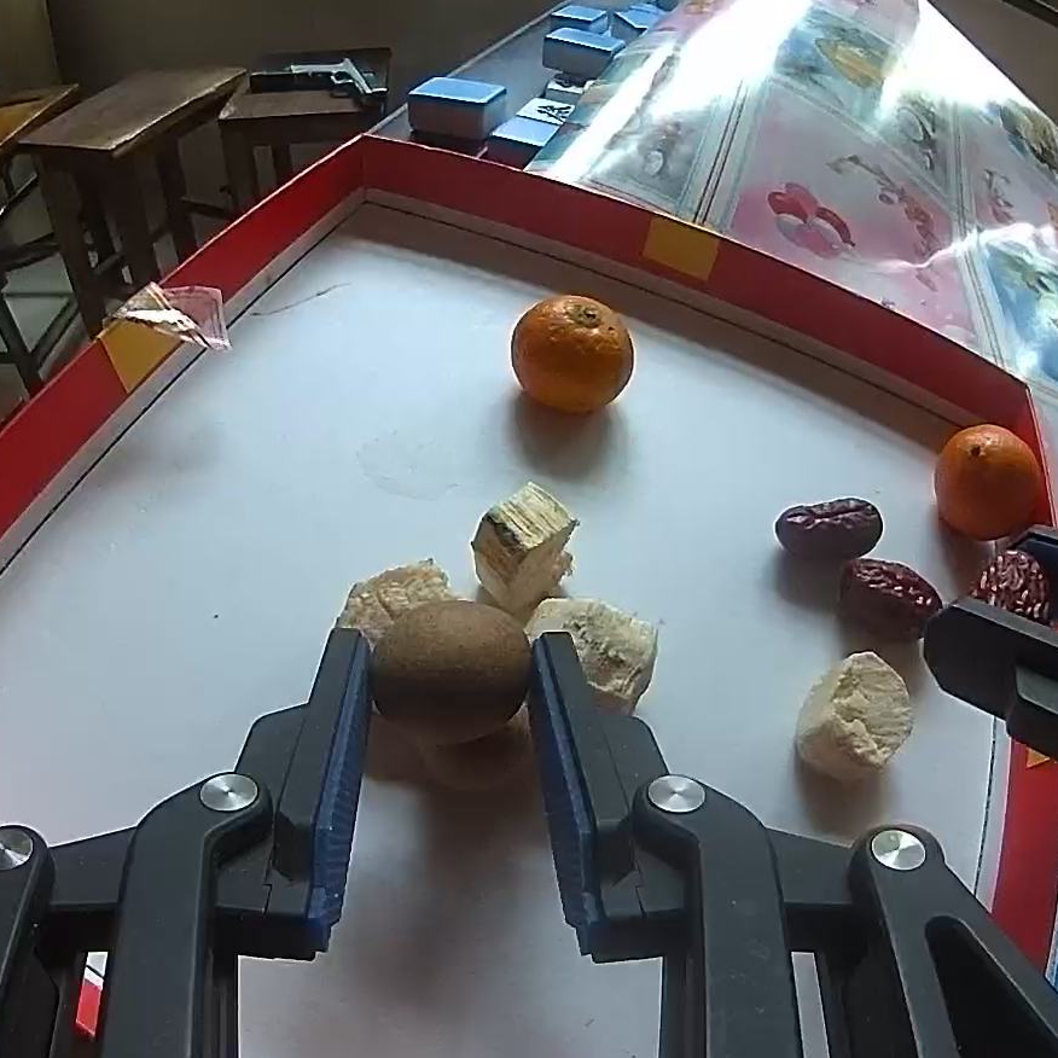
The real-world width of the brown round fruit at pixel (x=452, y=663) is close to 25 mm.
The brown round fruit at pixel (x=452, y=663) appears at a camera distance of 111 mm.
